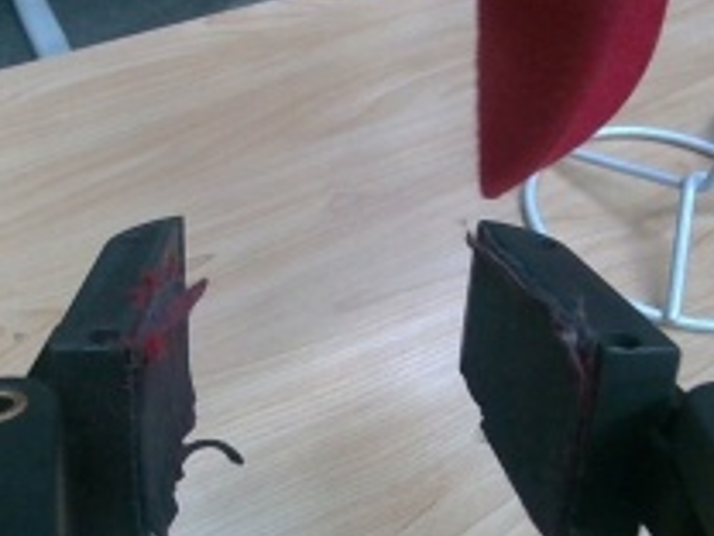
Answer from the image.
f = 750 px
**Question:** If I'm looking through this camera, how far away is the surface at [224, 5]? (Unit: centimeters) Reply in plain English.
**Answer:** From the viewpoint of this photo, the surface at [224, 5] is 159.9 cm away.

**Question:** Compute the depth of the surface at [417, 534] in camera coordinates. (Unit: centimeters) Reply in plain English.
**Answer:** Looking through the camera, the surface at [417, 534] is about 26.3 cm away.

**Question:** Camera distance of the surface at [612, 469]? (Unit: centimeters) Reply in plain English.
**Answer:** The distance between the lens and the surface at [612, 469] is 8.2 cm.

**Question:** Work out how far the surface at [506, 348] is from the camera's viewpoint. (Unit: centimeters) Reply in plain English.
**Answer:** The surface at [506, 348] appears at a camera distance of 9.6 cm.

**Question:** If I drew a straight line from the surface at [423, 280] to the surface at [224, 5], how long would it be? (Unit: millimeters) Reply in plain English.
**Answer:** In the real scene, the surface at [423, 280] and the surface at [224, 5] are separated by 1424 mm, point to point.

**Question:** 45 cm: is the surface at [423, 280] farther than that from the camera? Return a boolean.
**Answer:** false

